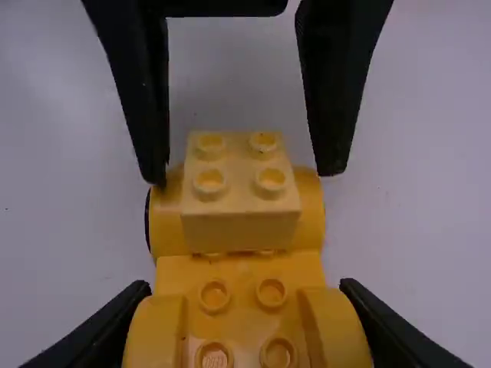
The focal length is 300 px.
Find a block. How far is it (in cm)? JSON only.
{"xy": [241, 206], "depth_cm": 8.0}
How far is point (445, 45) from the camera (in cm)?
25.2
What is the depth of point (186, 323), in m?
0.077
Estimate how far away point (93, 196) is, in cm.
13.3
